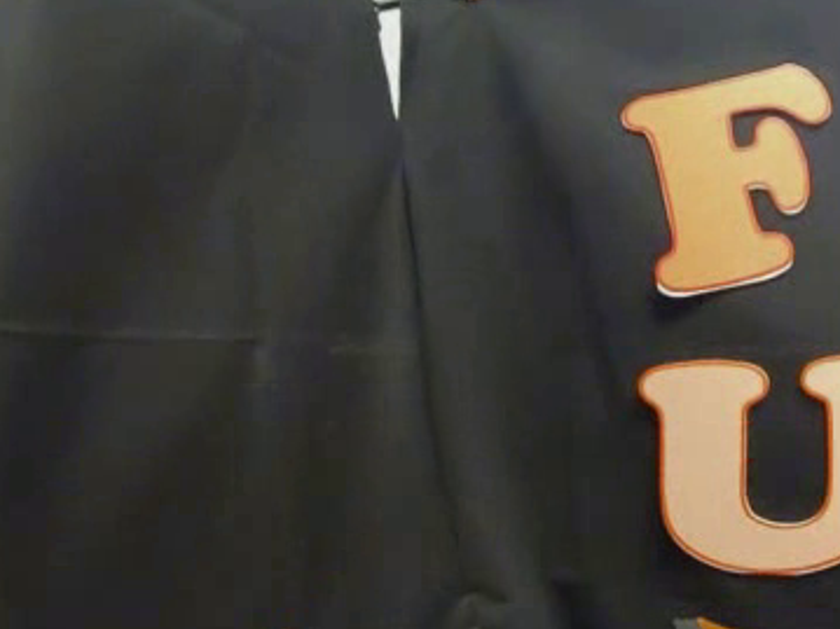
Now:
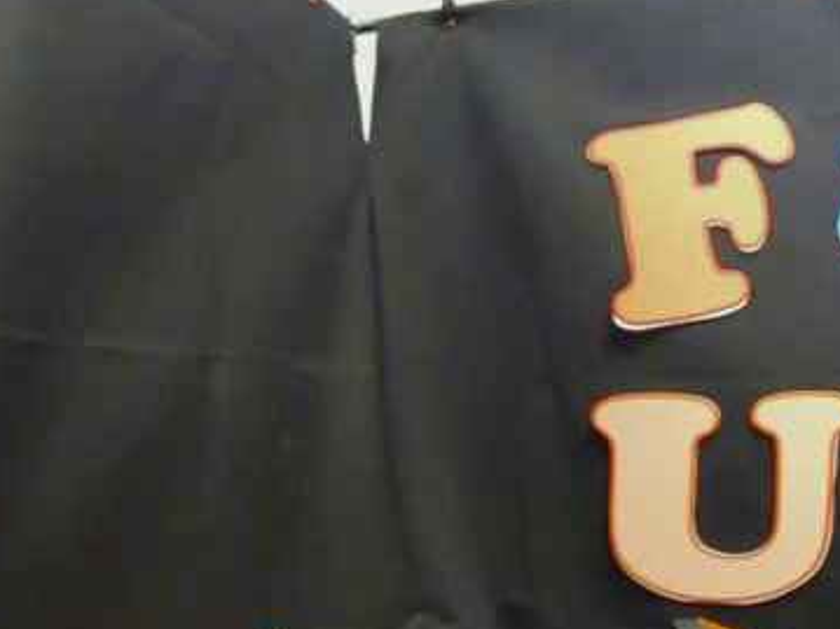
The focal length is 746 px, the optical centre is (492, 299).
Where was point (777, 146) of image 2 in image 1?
[815, 106]
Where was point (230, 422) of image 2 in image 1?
[272, 407]
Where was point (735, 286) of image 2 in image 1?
[779, 249]
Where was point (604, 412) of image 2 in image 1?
[651, 382]
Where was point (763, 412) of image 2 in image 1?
[813, 377]
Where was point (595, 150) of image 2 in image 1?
[630, 117]
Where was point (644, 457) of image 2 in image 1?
[693, 426]
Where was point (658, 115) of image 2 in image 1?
[692, 79]
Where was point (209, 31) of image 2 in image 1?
[229, 13]
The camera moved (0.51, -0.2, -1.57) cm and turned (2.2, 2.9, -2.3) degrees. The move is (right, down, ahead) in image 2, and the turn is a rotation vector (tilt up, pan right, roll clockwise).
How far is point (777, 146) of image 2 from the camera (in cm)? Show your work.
Same point in image 1: (815, 106)
Lens distortion: too large to triangulate
Depth by eye ≈ 95.5 cm
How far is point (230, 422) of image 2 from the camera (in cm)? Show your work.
Same point in image 1: (272, 407)
Lens distortion: too large to triangulate
Depth by eye ≈ 72.0 cm
